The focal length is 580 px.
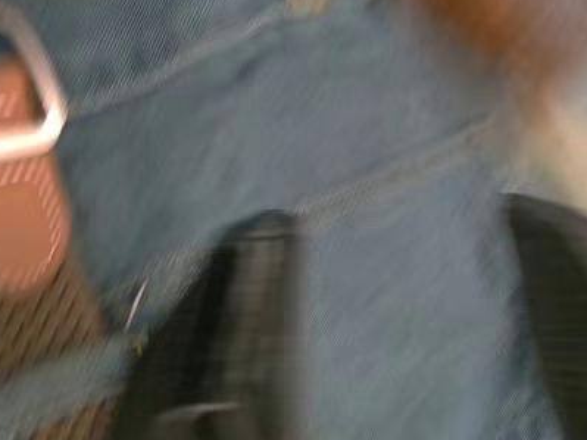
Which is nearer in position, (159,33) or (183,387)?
(183,387)

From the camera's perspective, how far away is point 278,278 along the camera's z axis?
0.07 metres

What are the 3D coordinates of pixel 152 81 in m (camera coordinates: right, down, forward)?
(-0.051, -0.051, 0.217)

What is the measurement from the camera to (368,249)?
9.91 inches

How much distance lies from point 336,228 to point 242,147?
2.04 inches

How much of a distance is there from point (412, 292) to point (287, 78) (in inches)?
4.35

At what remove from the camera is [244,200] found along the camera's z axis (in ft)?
0.74

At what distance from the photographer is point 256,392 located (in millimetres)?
62

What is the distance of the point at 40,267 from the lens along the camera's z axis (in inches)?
6.96

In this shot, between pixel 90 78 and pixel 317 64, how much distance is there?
0.10 m

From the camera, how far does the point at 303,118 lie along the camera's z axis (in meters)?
0.25

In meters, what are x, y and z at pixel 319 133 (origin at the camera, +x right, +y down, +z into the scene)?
(0.012, -0.038, 0.252)

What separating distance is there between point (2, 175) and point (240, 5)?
12.3cm

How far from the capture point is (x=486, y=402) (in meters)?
0.27

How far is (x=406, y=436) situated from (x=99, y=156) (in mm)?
166

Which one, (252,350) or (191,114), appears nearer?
(252,350)

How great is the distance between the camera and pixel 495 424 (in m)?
0.27

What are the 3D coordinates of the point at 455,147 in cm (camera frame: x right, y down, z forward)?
(8.3, -3.7, 29.1)

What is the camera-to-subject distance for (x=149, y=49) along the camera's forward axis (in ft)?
0.72

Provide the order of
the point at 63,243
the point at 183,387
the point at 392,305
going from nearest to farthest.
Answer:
the point at 183,387 < the point at 63,243 < the point at 392,305

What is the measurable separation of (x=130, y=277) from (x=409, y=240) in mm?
129

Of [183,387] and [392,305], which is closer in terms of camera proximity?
[183,387]

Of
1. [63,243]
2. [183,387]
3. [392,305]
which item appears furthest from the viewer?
[392,305]
